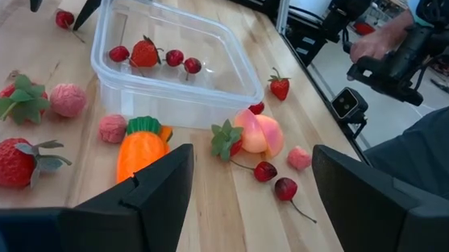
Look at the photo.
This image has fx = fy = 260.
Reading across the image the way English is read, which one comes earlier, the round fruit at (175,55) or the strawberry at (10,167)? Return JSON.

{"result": "the strawberry"}

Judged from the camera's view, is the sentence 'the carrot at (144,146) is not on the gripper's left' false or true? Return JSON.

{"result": "false"}

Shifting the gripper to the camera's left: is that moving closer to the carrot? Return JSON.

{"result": "yes"}

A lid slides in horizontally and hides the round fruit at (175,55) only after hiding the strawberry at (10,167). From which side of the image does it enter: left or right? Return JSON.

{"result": "left"}

